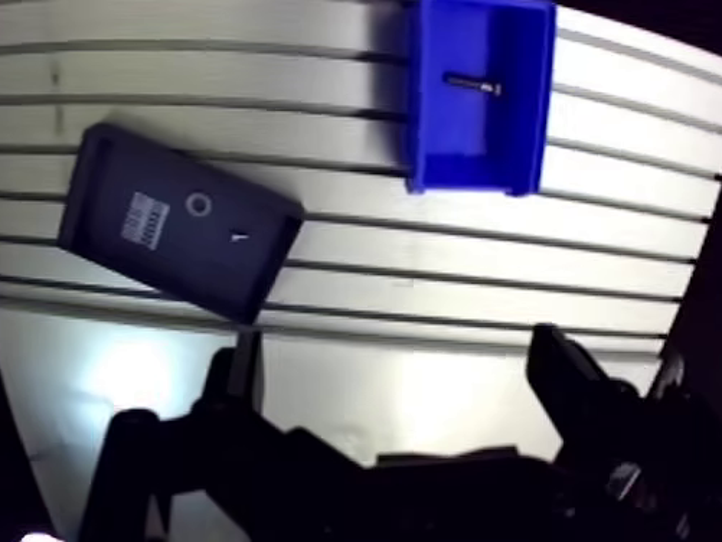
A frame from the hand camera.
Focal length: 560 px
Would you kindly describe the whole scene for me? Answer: A pale surface with dark parallel grooves holds a tilted black tray and a bright blue bin. The tray contains a small ring, a patterned light-coloured patch and a tiny shiny item, while the bin holds a dark bolt-like part. Dark gripper parts fill the bottom of the view, and there is a bright glare on the smooth surface at the lower left.
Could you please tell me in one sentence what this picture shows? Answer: A dark gripper is positioned near a pale slatted surface that holds a black tray and a blue bin, each with small parts inside.
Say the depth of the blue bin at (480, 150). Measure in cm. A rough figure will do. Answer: 48 centimetres
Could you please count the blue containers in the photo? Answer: Just one.
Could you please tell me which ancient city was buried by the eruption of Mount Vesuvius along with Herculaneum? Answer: Pompeii was buried by the eruption in AD 79.
